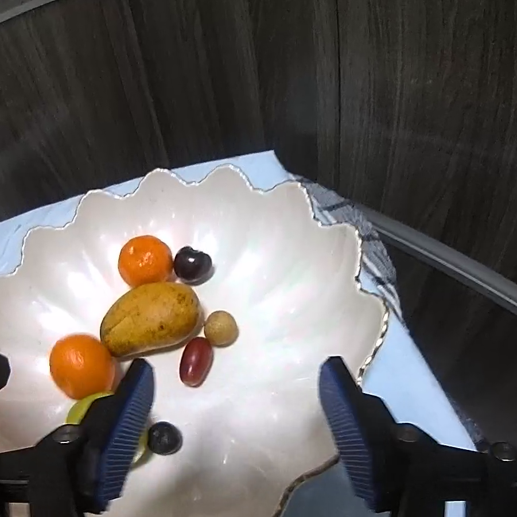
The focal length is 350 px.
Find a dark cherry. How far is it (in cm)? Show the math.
Position in the image: (192, 265)
Endpoints: (173, 259), (212, 275)
Size in pixels = √((212 - 173)² + (275 - 259)²) = 42 px
Physical size ≈ 3.3 cm
Distance from the camera = focal length · physical size / size in pixels = 350 · 3.3 / 42 = 27.5 cm
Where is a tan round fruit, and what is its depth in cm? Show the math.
Position in the image: (221, 328)
Endpoints: (211, 314), (230, 345)
Size in pixels = √((230 - 211)² + (345 - 314)²) = 36 px
Physical size ≈ 2.4 cm
Distance from the camera = focal length · physical size / size in pixels = 350 · 2.4 / 36 = 23.3 cm
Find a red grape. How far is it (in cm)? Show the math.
Position in the image: (197, 361)
Endpoints: (188, 386), (204, 338)
Size in pixels = √((204 - 188)² + (386 - 338)²) = 51 px
Physical size ≈ 3.3 cm
Distance from the camera = focal length · physical size / size in pixels = 350 · 3.3 / 51 = 22.6 cm
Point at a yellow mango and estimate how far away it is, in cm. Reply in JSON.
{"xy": [152, 318], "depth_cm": 22.3}
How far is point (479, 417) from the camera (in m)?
0.426
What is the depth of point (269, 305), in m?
0.253
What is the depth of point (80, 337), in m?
0.217
